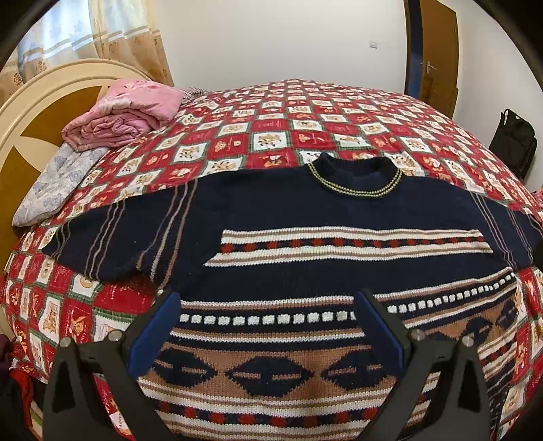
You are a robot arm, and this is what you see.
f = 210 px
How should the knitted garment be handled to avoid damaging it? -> Grip it gently, without pulling or snagging the knit.
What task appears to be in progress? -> A garment laid flat on a bed appears to be about to be folded.
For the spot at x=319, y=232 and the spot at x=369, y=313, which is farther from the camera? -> spot at x=319, y=232
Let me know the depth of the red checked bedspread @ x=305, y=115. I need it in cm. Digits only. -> 55.3
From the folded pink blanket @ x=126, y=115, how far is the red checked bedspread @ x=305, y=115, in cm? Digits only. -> 66.2
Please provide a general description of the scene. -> The photo shows a bedroom in which a dark knitted sweater with patterned bands lies spread out on a bed with a red checked cover. A pillow and folded pink bedding rest near the curved headboard, and a dark bag is visible at the right. Two dark gripper fingers extend into view from the bottom of the photo.
